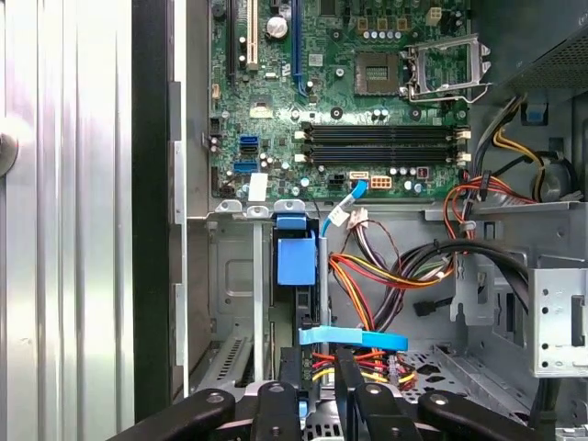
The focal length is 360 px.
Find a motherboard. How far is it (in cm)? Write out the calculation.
Pixel: (329, 98)
Edges: (210, 100), (467, 100)
Apparent size = 467 - 210 = 257 px
Physical size ≈ 24.1 cm
Depth = focal length × physical size / apparent size = 360 × 24.1 / 257 = 33.8 cm
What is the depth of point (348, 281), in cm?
29.0
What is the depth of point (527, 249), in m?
0.26
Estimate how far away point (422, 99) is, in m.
0.34
